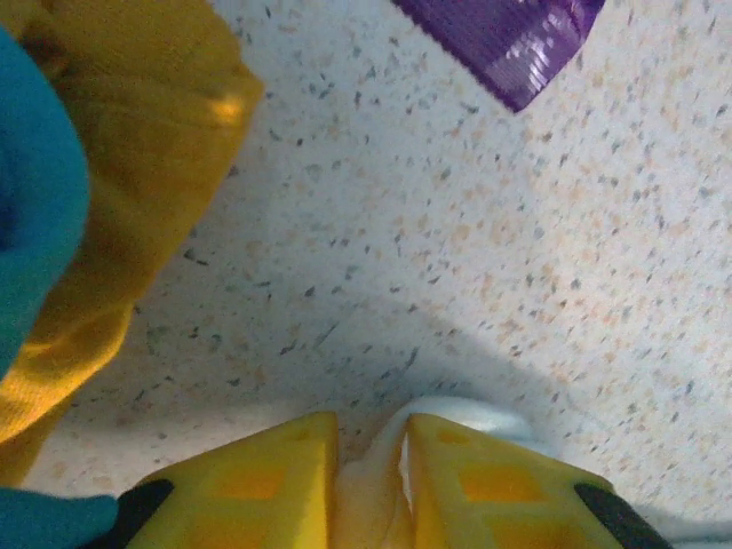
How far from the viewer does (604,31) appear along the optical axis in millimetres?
117

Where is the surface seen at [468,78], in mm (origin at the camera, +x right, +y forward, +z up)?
(25, 106, 47)

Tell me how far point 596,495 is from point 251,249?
7.5 cm

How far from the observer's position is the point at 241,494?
68mm

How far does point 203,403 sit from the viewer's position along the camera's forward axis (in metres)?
0.097

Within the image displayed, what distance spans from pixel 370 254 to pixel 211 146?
46 millimetres

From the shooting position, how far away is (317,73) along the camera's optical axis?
0.309 ft

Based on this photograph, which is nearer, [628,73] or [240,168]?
[240,168]

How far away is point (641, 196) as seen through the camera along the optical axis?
0.430 ft

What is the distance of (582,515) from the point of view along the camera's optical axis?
5.6 centimetres

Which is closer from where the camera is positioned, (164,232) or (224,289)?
(164,232)

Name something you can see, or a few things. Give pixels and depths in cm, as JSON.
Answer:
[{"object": "teal t-shirt", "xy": [40, 207], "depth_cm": 3.8}, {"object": "orange t-shirt", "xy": [148, 170], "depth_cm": 6.5}]

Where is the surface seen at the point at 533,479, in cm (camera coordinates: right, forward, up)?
(2.4, 6.4, -3.0)

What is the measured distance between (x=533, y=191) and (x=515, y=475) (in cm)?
7.6

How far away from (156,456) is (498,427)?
0.281 feet

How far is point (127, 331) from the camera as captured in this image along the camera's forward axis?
8.9 centimetres

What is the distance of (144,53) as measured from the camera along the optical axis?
0.213 ft

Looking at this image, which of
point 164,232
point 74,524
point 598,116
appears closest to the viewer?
point 74,524
